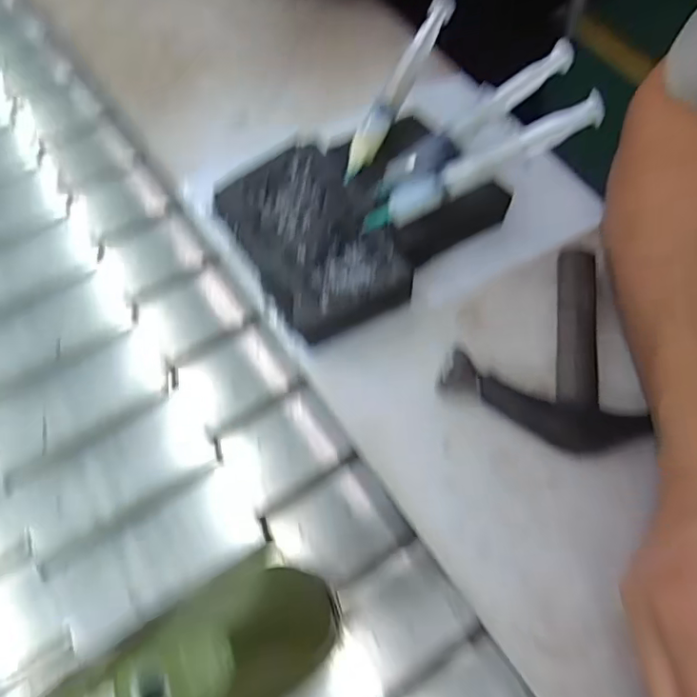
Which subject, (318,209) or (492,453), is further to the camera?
(318,209)

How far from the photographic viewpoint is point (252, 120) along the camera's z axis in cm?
42.7

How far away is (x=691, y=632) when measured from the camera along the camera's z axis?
0.680 feet

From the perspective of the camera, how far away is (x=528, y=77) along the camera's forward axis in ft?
1.14

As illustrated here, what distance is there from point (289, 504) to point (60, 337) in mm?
215

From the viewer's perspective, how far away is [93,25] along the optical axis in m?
0.49

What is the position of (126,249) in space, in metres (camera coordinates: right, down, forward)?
(-0.179, -0.079, 0.433)

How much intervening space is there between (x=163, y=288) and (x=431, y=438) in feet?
0.79

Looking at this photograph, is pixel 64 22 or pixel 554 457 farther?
pixel 64 22

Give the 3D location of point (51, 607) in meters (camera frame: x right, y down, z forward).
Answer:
(-0.179, 0.157, 0.321)

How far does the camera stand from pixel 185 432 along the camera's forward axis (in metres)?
0.37

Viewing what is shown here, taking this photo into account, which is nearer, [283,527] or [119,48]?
[283,527]

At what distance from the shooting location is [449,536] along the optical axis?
293mm

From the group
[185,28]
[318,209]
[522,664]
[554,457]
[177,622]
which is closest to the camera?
[177,622]

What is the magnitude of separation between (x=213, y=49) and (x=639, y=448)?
1.437 feet

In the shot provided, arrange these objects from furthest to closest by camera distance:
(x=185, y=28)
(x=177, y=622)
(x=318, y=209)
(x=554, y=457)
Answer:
(x=185, y=28) → (x=318, y=209) → (x=554, y=457) → (x=177, y=622)

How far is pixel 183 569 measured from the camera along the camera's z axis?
33.0cm

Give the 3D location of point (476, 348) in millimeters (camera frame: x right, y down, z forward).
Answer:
(81, 0, 342)

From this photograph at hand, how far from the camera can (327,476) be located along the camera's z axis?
1.192 feet

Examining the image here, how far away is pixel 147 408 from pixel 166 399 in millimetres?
14

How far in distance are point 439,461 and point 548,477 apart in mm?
62

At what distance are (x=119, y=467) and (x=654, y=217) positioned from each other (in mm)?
368

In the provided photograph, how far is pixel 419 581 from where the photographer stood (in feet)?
1.10
